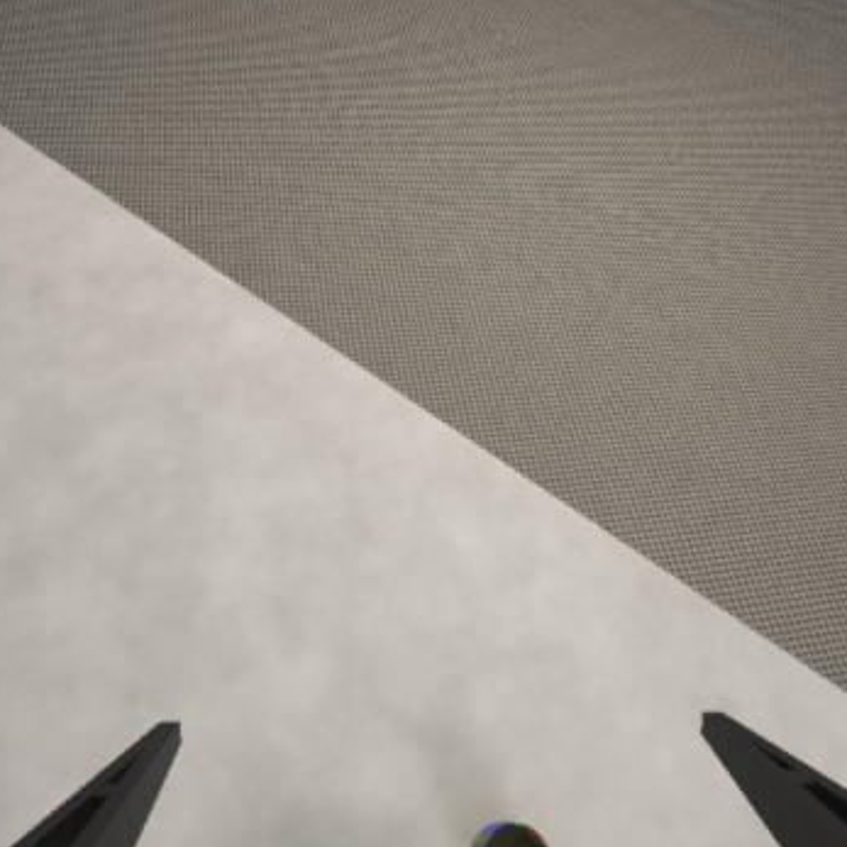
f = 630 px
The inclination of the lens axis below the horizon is 58 deg.
